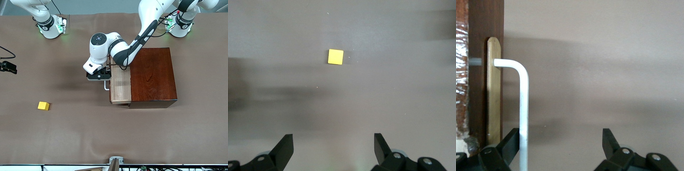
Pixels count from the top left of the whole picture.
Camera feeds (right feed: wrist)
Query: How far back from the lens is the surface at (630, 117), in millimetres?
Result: 302 millimetres.
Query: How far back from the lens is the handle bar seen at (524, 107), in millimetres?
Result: 132 millimetres.
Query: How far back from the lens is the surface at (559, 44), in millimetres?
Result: 286 millimetres.
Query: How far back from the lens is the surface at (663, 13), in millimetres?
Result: 308 millimetres.
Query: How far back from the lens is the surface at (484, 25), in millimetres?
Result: 129 millimetres.
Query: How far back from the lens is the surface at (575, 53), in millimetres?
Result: 290 millimetres.
